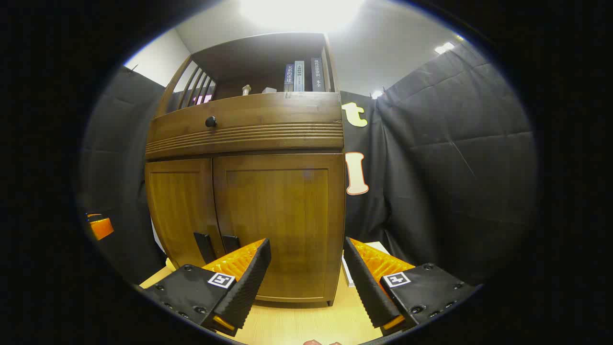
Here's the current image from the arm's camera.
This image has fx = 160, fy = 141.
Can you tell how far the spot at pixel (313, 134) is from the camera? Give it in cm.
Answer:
29.6
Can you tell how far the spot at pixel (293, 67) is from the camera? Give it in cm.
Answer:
42.5
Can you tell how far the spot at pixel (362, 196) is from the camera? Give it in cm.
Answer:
98.2
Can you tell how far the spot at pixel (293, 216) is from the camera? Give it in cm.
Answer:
29.3
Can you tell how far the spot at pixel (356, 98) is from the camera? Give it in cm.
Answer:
107.8
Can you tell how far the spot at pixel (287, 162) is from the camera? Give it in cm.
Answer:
28.8
